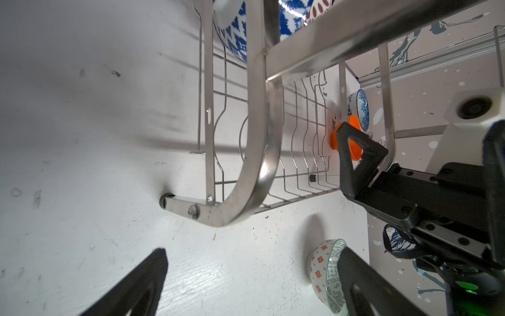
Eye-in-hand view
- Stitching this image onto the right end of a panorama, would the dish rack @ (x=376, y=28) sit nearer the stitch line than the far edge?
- no
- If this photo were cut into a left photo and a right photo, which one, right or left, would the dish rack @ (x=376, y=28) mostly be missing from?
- left
